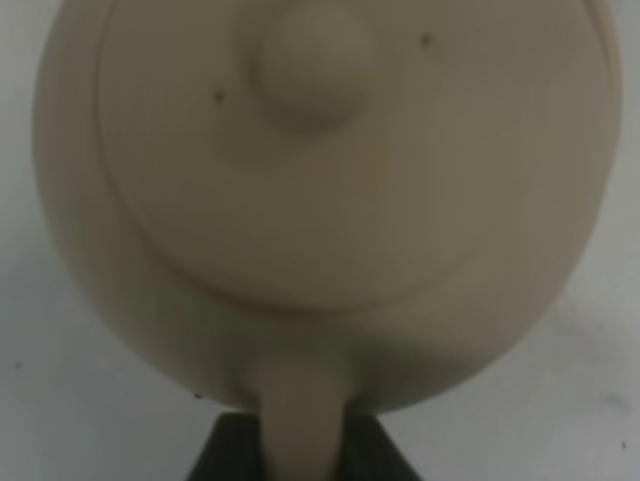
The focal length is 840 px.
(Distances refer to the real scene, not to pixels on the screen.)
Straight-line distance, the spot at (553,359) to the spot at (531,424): 16 mm.
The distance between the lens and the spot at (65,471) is 209 mm.
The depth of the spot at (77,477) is 209 mm.
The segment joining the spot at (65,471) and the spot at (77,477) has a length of 3 mm.
